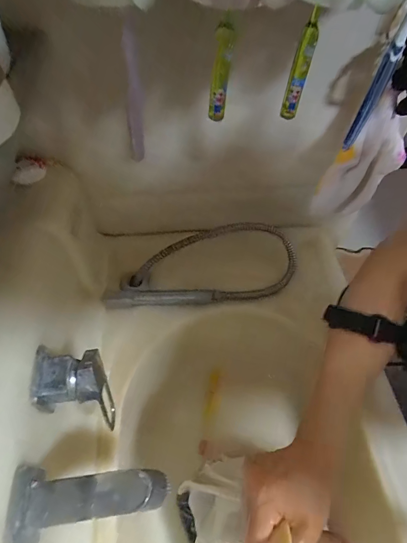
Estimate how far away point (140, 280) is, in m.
0.522
